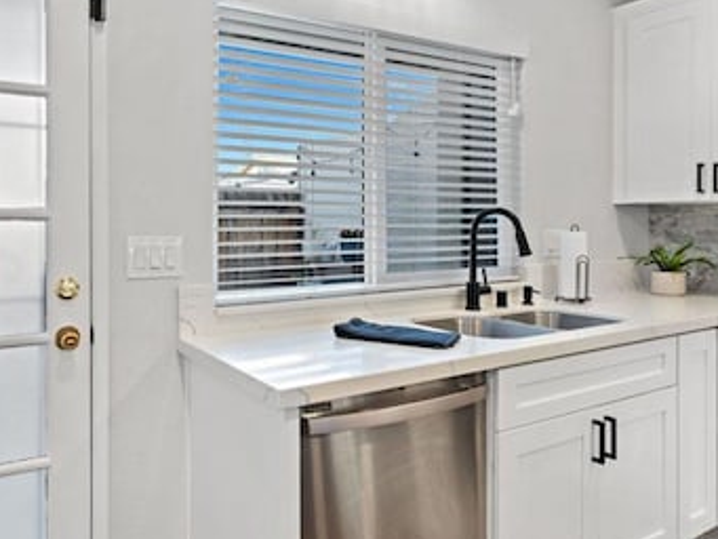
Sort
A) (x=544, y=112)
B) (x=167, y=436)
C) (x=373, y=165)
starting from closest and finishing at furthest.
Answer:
(x=167, y=436), (x=373, y=165), (x=544, y=112)

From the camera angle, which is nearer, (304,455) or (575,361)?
(304,455)

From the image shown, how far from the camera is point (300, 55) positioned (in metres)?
2.24

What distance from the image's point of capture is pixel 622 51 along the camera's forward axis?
3206mm

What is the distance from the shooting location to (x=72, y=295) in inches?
69.4

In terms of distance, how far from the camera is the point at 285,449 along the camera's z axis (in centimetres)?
149

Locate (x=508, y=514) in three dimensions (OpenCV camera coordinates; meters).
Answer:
(0.42, 0.70, 1.92)

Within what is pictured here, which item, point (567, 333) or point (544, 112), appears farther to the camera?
point (544, 112)

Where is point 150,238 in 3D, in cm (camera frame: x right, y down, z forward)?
(-64, -10, 192)

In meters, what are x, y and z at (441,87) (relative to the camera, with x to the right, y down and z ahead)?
(0.34, -0.77, 2.67)

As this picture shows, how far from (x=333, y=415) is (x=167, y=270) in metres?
0.75

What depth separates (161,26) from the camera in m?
1.89

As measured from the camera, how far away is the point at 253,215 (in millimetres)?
2192

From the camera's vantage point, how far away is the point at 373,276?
99.4 inches

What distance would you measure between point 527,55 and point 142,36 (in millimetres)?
1771

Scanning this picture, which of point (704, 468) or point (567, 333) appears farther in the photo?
point (704, 468)

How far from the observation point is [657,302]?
9.80 ft

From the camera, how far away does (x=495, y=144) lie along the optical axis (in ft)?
9.50

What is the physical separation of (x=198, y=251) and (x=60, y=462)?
721mm

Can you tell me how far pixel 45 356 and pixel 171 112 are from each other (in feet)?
2.65

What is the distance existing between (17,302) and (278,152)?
97cm

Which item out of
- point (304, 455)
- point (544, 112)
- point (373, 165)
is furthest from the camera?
point (544, 112)

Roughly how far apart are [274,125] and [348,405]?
1069 millimetres
